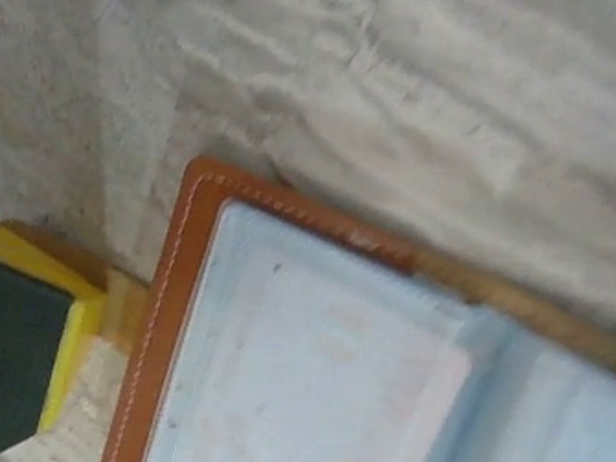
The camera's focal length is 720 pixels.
Assess if the point at x=173, y=113 is at a larger distance from the camera than the point at x=370, y=365.
Options: Yes | No
Yes
Give me the range from the camera to the point at x=493, y=109.
Options: 70 millimetres | 149 millimetres | 102 millimetres | 217 millimetres
149 millimetres
How far into the scene is the point at x=326, y=258, counting from the camera?
Options: 91 millimetres | 159 millimetres
159 millimetres
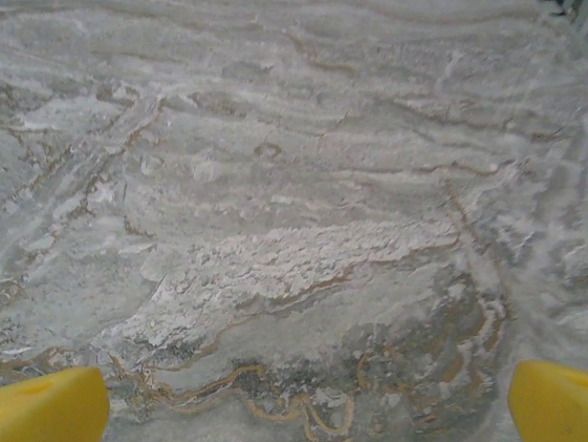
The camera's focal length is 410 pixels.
Assess if the point at x=585, y=8 is at a larger distance from the camera than the point at x=191, y=277.
Options: No | Yes
Yes
Give me the range from the camera to the point at x=261, y=6.
Options: 325 millimetres | 124 millimetres | 76 millimetres | 201 millimetres
325 millimetres
How far into the scene is the point at x=448, y=430, counting from the camera?
Options: 254 millimetres | 140 millimetres
140 millimetres
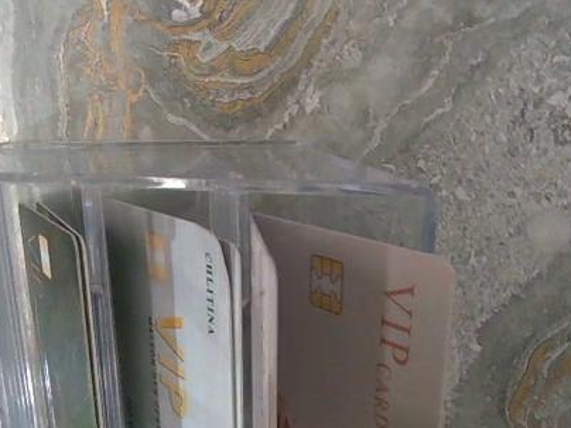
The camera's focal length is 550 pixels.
Assess if the point at x=431, y=14 is at a larger distance from the camera than the point at x=372, y=267.
Options: Yes | No
Yes
Give me the range from the camera to the point at x=137, y=137.
Options: 159 millimetres | 323 millimetres
159 millimetres
How far into the scene is the point at x=433, y=400, counting from the camera?
Options: 101 millimetres | 48 millimetres
101 millimetres
